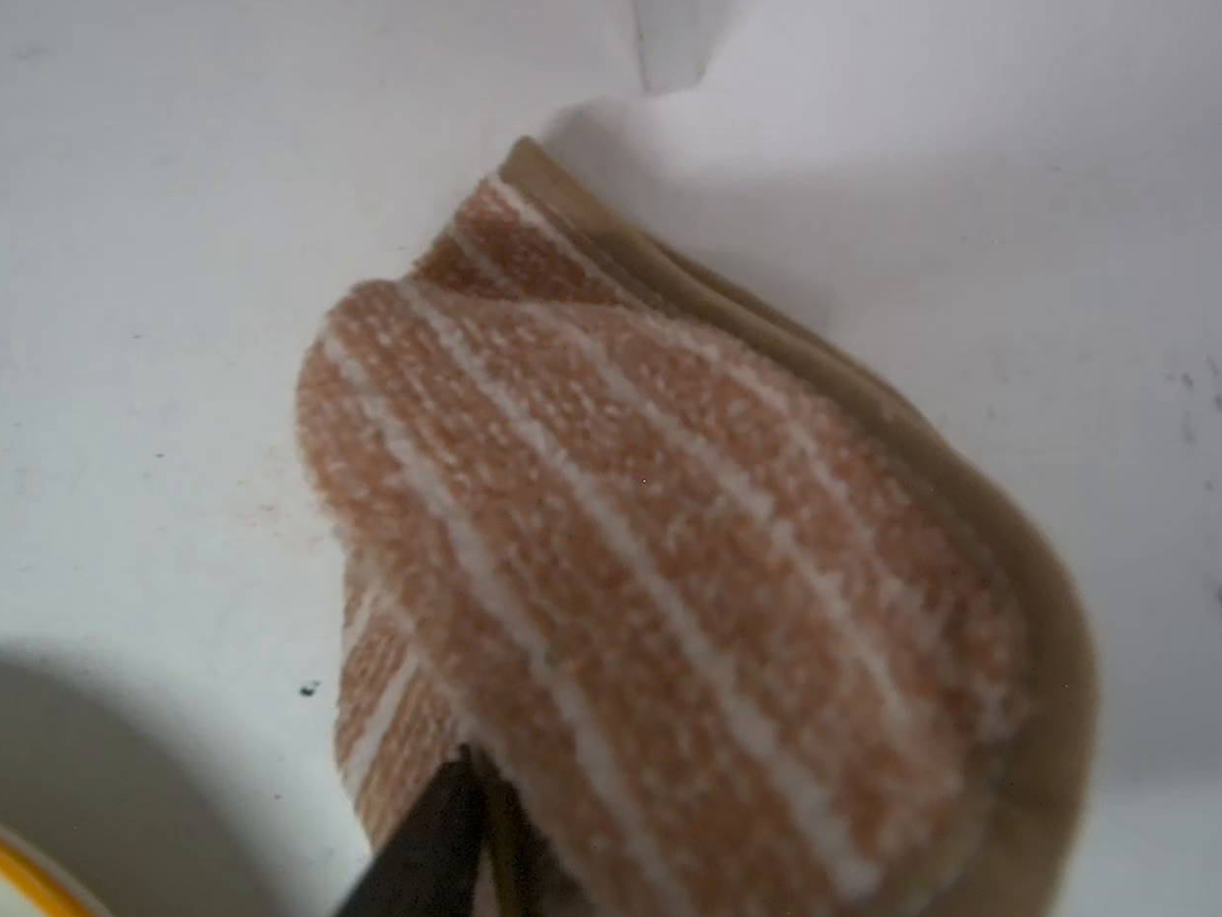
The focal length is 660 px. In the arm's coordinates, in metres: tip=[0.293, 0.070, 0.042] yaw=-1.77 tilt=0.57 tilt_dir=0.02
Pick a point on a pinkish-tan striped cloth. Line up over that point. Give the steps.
Pinkish-tan striped cloth: at (786, 745)
Where the gripper would land: (638, 715)
Error right in the picture ≈ 0.023 m
Error up in the picture ≈ 0.013 m (measured parallel to the ground, though from here the point appears below the landing spot)
Picture right, in the arm's axes = (cos(yaw), sin(yaw)) = (cos(-1.77), sin(-1.77)) = (-0.198, -0.980)
Picture up, in the arm's axes = (-sin(yaw), cos(yaw)) = (0.980, -0.198)
Move = error right × picture right + error up × picture up = 0.023 × (-0.198, -0.980) + 0.013 × (0.980, -0.198) = (0.008, -0.025) m
Goal = tip + move = (0.293, 0.070) + (0.008, -0.025) = (0.301, 0.045) m
Distance to move = √(0.008² + (-0.025)²) = 0.026 m
Lined up already (within 0.02 m)? 0.026 ≥ 0.02, so no
